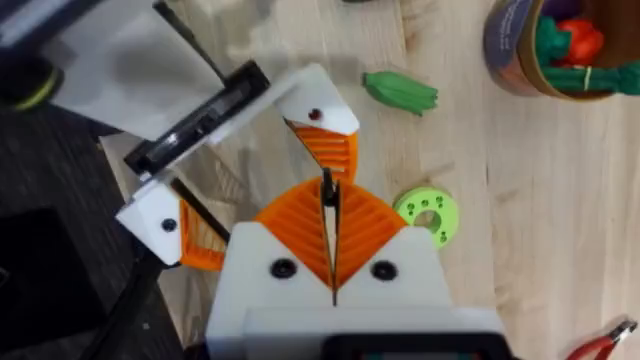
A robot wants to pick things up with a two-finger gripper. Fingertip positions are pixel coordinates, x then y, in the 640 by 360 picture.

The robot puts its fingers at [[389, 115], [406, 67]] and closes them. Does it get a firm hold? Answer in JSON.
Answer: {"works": true}

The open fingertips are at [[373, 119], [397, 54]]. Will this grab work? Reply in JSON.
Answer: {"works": true}

